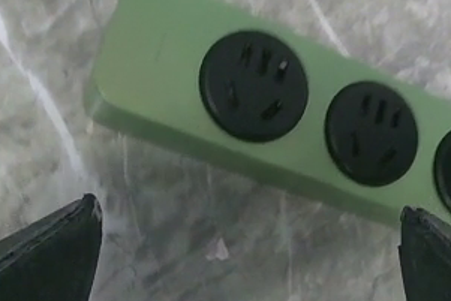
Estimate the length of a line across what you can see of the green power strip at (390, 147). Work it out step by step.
Physical size ~ 5.0 cm
Edges: (366, 215), (412, 86)
Size in pixels = sqrt((412 - 366)**2 + (215 - 86)**2) = 137 px
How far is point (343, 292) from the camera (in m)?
0.222
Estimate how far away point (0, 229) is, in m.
0.182
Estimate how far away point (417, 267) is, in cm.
13.2
